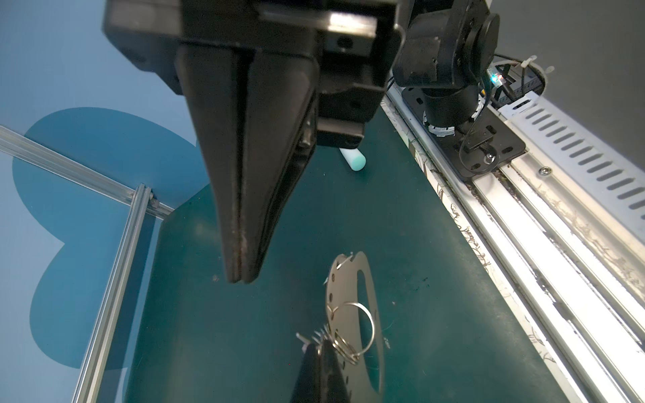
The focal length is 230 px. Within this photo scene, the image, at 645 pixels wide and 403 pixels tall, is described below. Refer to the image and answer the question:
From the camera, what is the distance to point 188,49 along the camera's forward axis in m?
0.07

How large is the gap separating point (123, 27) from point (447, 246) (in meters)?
0.30

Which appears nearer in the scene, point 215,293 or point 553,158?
point 553,158

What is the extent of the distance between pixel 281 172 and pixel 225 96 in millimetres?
28

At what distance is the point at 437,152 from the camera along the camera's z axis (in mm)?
310

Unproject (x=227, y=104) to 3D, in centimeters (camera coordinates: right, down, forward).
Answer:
(-2.9, -3.6, 7.3)

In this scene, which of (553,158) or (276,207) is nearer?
(276,207)

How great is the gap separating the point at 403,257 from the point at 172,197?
0.69 metres

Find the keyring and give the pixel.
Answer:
(373, 330)

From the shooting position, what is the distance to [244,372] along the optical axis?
1.141 ft

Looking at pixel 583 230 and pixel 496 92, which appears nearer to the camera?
pixel 583 230

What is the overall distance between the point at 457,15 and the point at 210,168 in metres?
0.25

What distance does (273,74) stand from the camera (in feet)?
0.23

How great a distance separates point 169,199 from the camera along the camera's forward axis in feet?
2.27

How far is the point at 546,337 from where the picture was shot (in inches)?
7.88

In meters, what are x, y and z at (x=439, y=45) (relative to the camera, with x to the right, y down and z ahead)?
(0.112, -0.154, 0.207)

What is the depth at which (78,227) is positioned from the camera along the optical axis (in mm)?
528

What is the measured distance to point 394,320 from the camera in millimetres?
267
